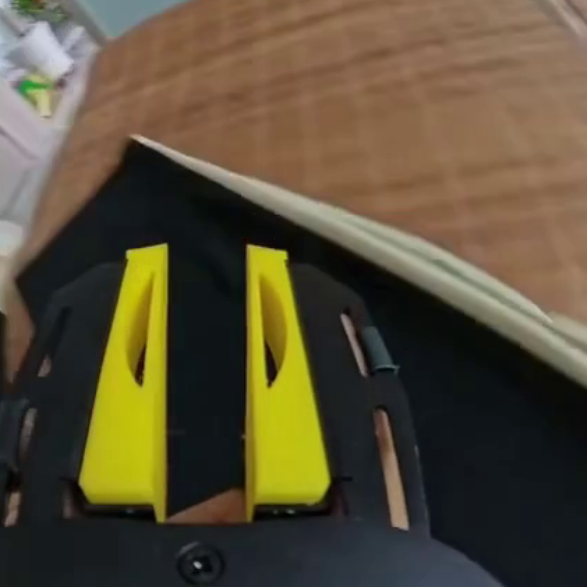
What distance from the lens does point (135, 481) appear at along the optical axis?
0.193ft

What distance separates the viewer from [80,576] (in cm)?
4.0

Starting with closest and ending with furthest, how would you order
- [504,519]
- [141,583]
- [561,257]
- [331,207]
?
1. [141,583]
2. [504,519]
3. [561,257]
4. [331,207]

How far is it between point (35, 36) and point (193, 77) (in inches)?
89.81

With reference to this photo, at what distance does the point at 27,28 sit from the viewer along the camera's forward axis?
75.53 inches

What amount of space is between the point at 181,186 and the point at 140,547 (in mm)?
406

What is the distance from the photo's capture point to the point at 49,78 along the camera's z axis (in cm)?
191.1

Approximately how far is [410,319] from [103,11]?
1427 mm

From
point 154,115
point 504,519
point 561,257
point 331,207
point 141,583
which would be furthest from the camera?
point 154,115

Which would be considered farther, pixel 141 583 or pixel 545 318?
pixel 545 318

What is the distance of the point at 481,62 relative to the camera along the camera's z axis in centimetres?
36.6

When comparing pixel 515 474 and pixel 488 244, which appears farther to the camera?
pixel 488 244

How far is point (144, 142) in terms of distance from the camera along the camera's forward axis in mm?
449

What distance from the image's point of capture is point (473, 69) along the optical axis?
0.365 meters

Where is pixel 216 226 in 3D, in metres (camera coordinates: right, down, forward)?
(-0.074, -0.065, 0.371)

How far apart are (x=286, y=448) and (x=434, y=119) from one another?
37.5cm

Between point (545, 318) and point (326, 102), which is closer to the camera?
point (545, 318)

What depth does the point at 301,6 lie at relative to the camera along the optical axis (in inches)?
19.82

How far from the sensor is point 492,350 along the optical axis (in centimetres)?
25.0

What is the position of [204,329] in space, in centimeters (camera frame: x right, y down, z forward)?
(-7.5, 3.1, 32.5)

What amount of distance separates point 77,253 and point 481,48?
0.539m

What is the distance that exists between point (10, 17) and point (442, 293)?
10.448ft

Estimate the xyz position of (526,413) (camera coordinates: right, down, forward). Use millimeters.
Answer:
(153, 77, 227)
